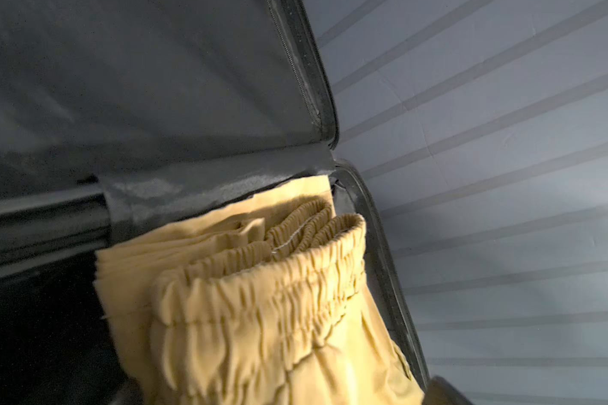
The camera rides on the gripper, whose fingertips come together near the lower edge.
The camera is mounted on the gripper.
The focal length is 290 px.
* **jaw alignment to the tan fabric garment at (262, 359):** Left 0.005 meters, up 0.013 meters.
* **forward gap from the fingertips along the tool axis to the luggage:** 0.064 meters.
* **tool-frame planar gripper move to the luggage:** Left 0.077 meters, up 0.077 meters.
